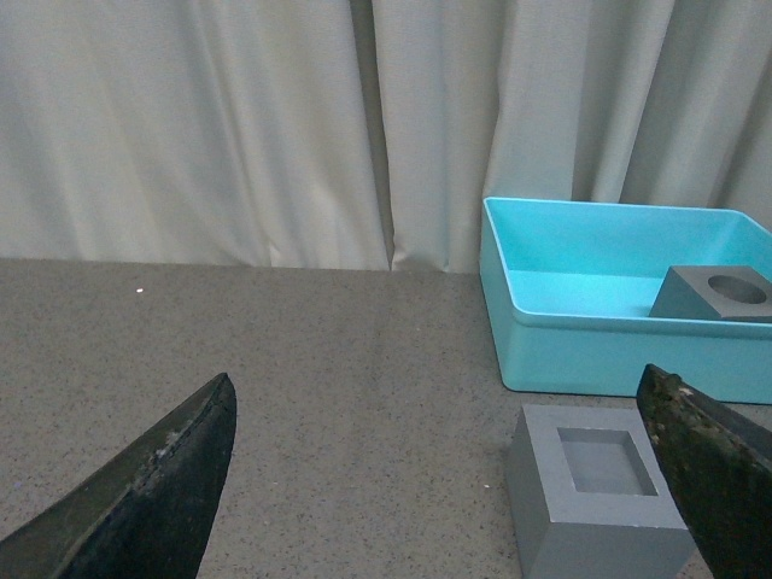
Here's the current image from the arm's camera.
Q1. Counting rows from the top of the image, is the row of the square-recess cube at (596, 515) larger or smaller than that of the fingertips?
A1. larger

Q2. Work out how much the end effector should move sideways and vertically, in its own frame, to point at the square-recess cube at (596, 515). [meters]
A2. 0.112m right, 0.182m down

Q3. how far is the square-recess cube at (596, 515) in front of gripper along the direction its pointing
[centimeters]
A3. 9.7cm

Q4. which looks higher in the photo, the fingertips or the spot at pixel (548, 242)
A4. the spot at pixel (548, 242)

